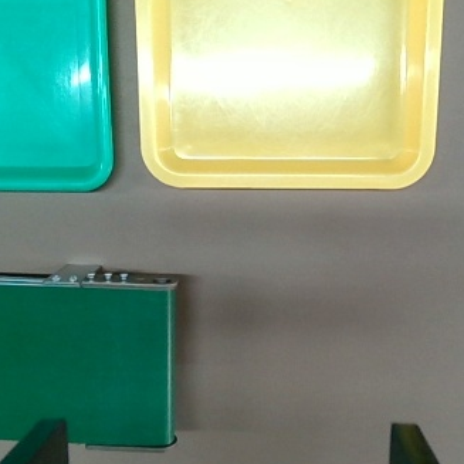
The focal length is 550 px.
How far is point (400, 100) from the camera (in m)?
0.51
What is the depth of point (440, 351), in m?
0.55
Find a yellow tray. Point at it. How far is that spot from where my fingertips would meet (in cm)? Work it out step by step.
Where the fingertips would meet: pixel (234, 436), depth ≈ 16.4 cm
Yellow tray: pixel (290, 7), depth ≈ 49.3 cm
Forward = object depth - fingertip depth = 49.3 - 16.4 = 32.9 cm
Right of the fingertips ≈ 2.9 cm
Down from the fingertips ≈ -26.6 cm
Straight-line distance = √(forward² + right² + down²) = √(32.9² + 2.9² + (-26.6)²) = 42.4 cm
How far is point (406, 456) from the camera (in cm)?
12.8
